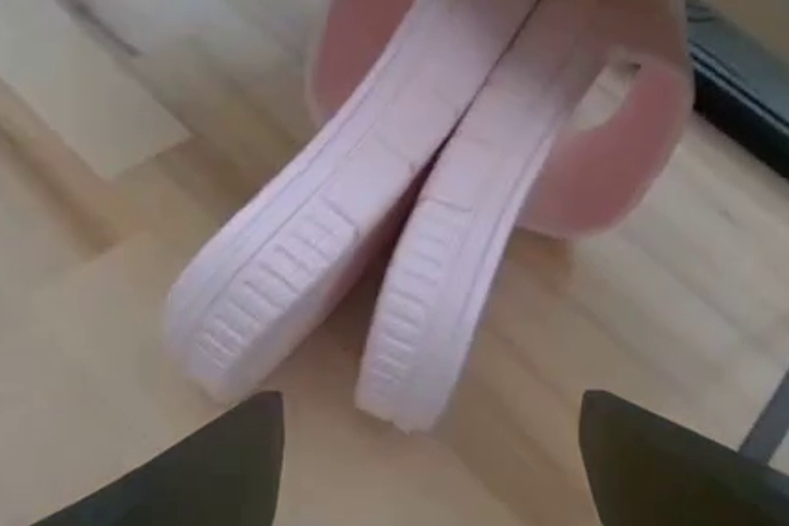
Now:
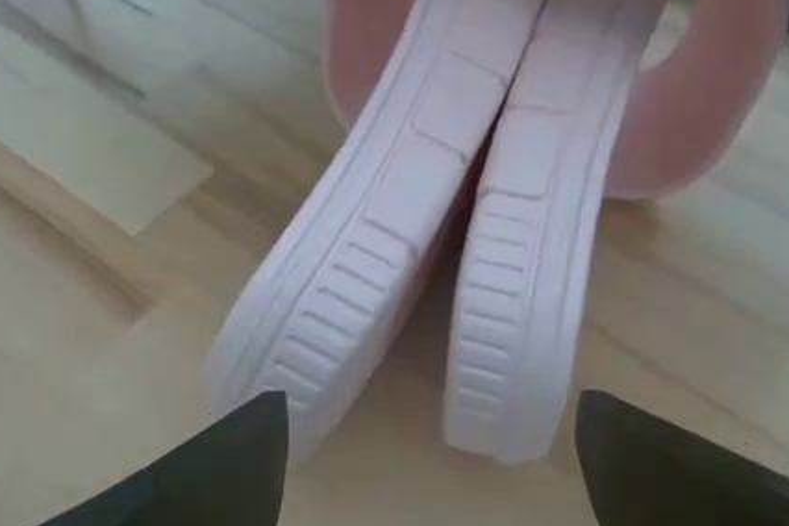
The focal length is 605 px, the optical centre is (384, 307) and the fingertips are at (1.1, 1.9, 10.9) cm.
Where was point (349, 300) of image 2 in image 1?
[299, 262]
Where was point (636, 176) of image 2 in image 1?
[553, 216]
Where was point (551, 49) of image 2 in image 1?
[498, 96]
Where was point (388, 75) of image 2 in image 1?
[364, 86]
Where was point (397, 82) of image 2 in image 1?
[369, 94]
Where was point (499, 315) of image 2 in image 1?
[418, 298]
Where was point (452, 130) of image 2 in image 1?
[407, 143]
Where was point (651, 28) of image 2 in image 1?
[580, 95]
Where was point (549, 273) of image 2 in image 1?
[462, 270]
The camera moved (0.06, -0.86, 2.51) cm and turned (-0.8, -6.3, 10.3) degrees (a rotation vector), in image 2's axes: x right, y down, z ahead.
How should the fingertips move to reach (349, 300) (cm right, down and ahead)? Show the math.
Match in image 1: (299, 262)
Lens distortion: small
Corrected for the turn = (299, 262) rotated by (0.8, 6.3, -10.3) degrees = (358, 264)
Parallax in y = 264 − 300 = -36 px
Pixels from centre = 264 − 307 = -43 px
Depth = (focal length × move down − pixels from centre × move ahead) ÷ parallax = (605 × (-0.86) − (-43) × 2.51) ÷ (-36) = (-520.3 − (-107.93)) ÷ (-36) = -412.37 ÷ (-36) = 11.5 cm
Right of the camera = (x − centre x) × depth ÷ focal length = (349 − 384) × 11.5 ÷ 605 = -0.7 cm
Down from the camera = (y − centre y) × depth ÷ focal length = (300 − 307) × 11.5 ÷ 605 = -0.1 cm
From the fingertips = (right, down, depth) − fingertips = (-0.7, -0.1, 11.5) − (1.1, 1.9, 10.9) = (-1.8, -2.0, 0.6) cm
Between the fingers? maybe
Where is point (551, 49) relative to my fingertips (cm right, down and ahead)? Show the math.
Match in image 1: (498, 96)
Lens distortion: small
Corrected for the turn = (498, 96) rotated by (0.8, 6.3, -10.3) degrees = (527, 58)
Parallax in x = 527 − 551 = -24 px
Pixels from centre = 527 − 384 = 143 px
Depth = (focal length × move right − pixels from centre × move ahead) ÷ parallax = (605 × 0.06 − 143 × 2.51) ÷ (-24) = (36.3 − 358.93) ÷ (-24) = -322.63 ÷ (-24) = 13.4 cm
Right of the camera = (x − centre x) × depth ÷ focal length = (551 − 384) × 13.4 ÷ 605 = 3.7 cm
Down from the camera = (y − centre y) × depth ÷ focal length = (49 − 307) × 13.4 ÷ 605 = -5.7 cm
From the fingertips = (right, down, depth) − fingertips = (3.7, -5.7, 13.4) − (1.1, 1.9, 10.9) = (2.6, -7.6, 2.5) cm
Between the fingers? no
